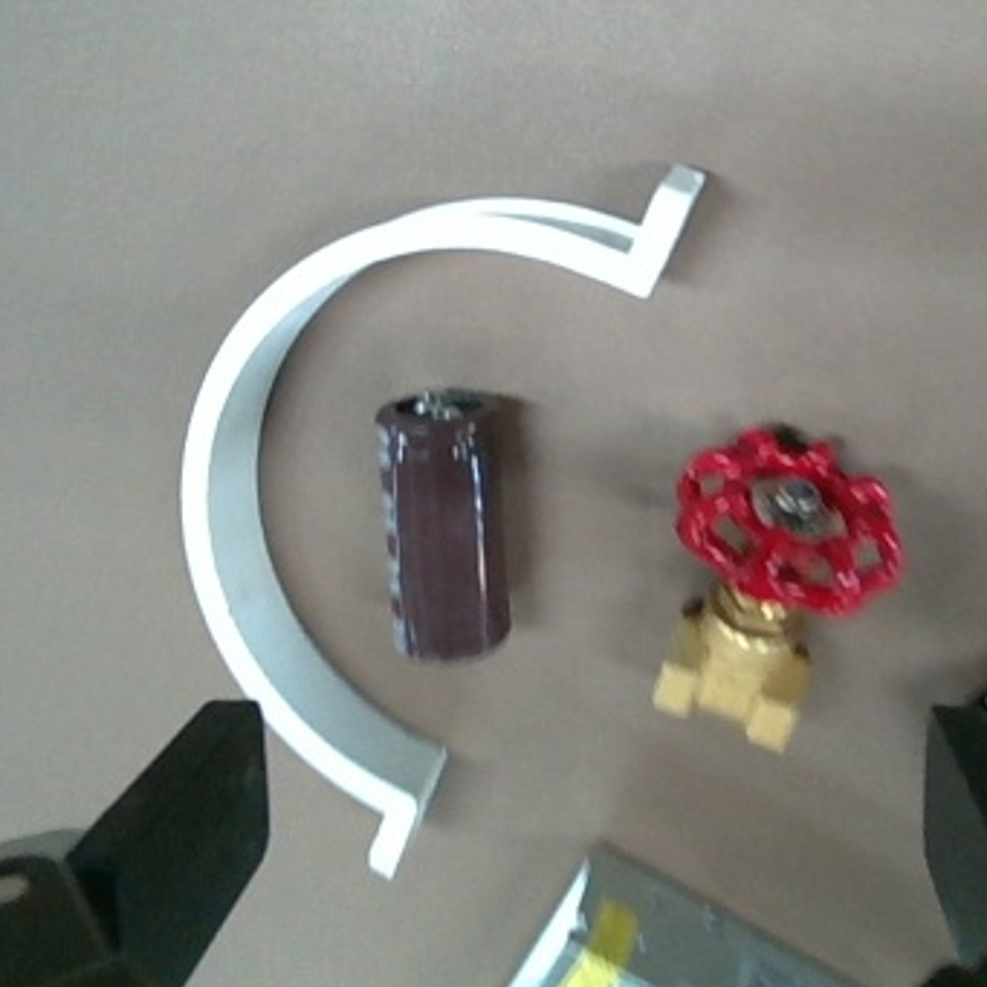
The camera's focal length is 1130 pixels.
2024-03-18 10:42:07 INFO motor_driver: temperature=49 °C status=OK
(1) For alignment with the dark cylindrical capacitor located at (441, 525), how should the TCP move sideways and vertically in the tool frame?
Solution: 43 millimetres left and 10 millimetres up
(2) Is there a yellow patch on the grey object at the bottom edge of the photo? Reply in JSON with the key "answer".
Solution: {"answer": "yes"}
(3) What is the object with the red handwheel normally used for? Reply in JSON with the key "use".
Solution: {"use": "controlling the flow of fluid through a pipe"}
(4) Can you tell me the distance from the gripper's fingers to the red-handled brass valve located at (788, 525)?
Solution: 89 millimetres
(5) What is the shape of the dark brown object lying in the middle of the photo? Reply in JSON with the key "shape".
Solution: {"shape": "cylinder"}
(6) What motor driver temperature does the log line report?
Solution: 49 °C
